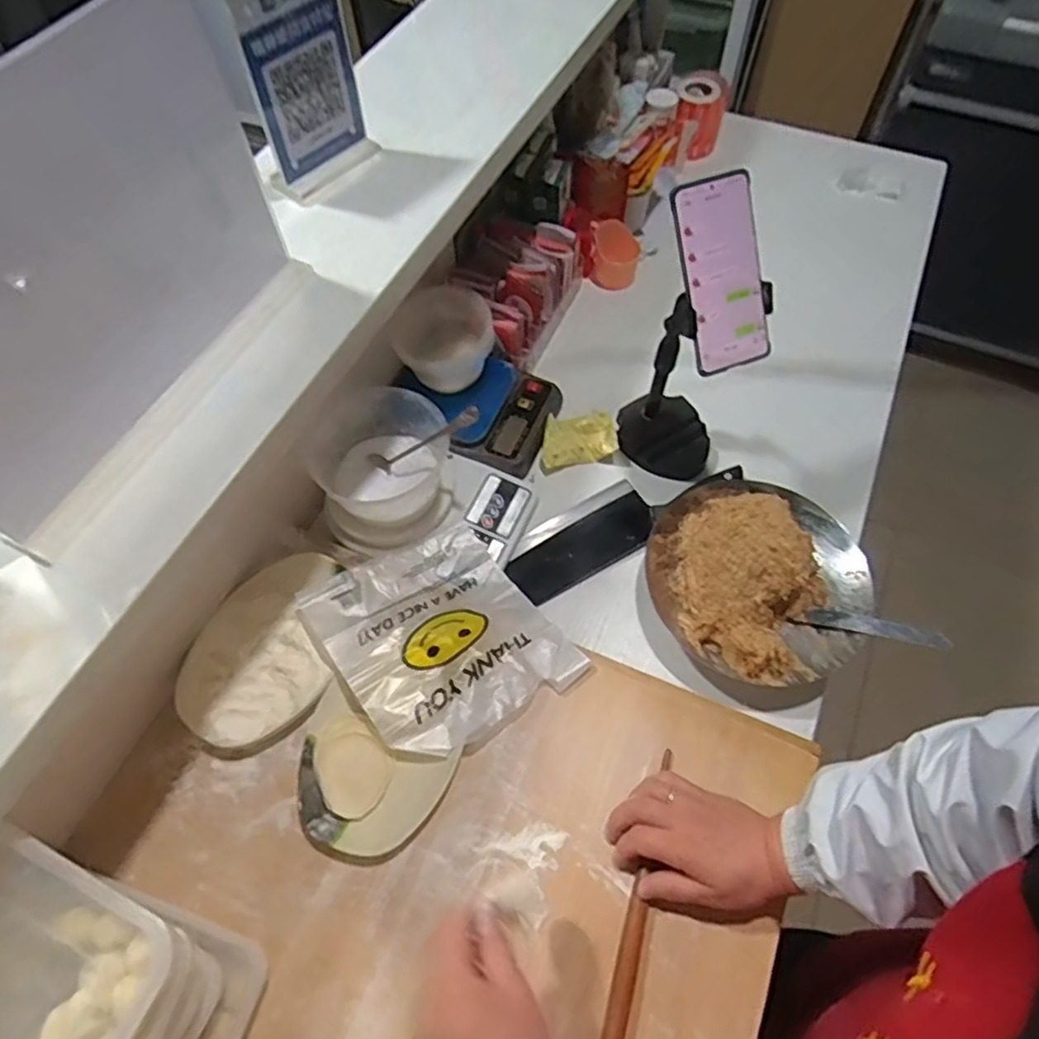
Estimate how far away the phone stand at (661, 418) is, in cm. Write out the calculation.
Edge pixels: (676, 299), (696, 479)
True span ≈ 19.4 cm
Apparent span = sqrt((696 - 676)^2 + (479 - 299)^2) = 181 px
Focal length ≈ 660 px
Distance from the camera = focal length * true span / apparent span = 660 * 19.4 / 181 = 70.7 cm
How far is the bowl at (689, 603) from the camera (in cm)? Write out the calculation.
Edge pixels: (646, 584), (873, 584)
True span ≈ 23.5 cm
Apparent span = 873 - 646 = 227 px
Distance from the camera = focal length * true span / apparent span = 660 * 23.5 / 227 = 68.3 cm
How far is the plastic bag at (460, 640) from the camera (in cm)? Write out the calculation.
Edge pixels: (349, 696), (519, 589)
True span ≈ 19.8 cm
Apparent span = sqrt((519 - 349)^2 + (696 - 589)^2) = 201 px
Distance from the camera = focal length * true span / apparent span = 660 * 19.8 / 201 = 65.0 cm
